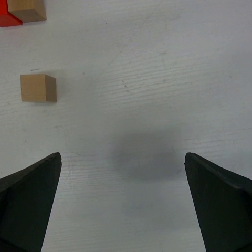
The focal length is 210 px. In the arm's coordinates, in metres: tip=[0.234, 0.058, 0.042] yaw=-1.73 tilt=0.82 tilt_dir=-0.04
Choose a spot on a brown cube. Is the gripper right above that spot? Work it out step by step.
Brown cube: pixel (38, 88)
Going straight down, the gripper lands at: (131, 143)
Offset right in the picture ≈ -0.083 m
Offset up in the picture ≈ 0.052 m
Picture right, in the arm's axes = (cos(yaw), sin(yaw)) = (cos(-1.73), sin(-1.73)) = (-0.159, -0.987)
Picture up, in the arm's axes = (-sin(yaw), cos(yaw)) = (0.987, -0.159)
Move = offset right × picture right + offset up × picture up = -0.083 × (-0.159, -0.987) + 0.052 × (0.987, -0.159) = (0.065, 0.074) m
New position = tip + move = (0.234, 0.058) + (0.065, 0.074) = (0.299, 0.132) m
Length of the move = √(0.065² + 0.074²) = 0.098 m
Lined up (within 0.02 m)? 0.098 ≥ 0.02, so no
